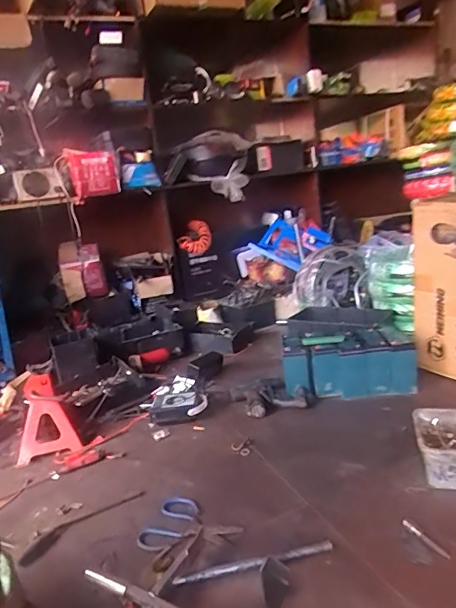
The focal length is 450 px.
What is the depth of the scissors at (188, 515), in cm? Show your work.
Opposite edges: (137, 545), (242, 528)
True span across the view: about 23.0 cm
Apparent span = sqrt((242 - 137)^2 + (545 - 528)^2) = 106 px
Distance from the camera = focal length * true span / apparent span = 450 * 23.0 / 106 = 97.6 cm
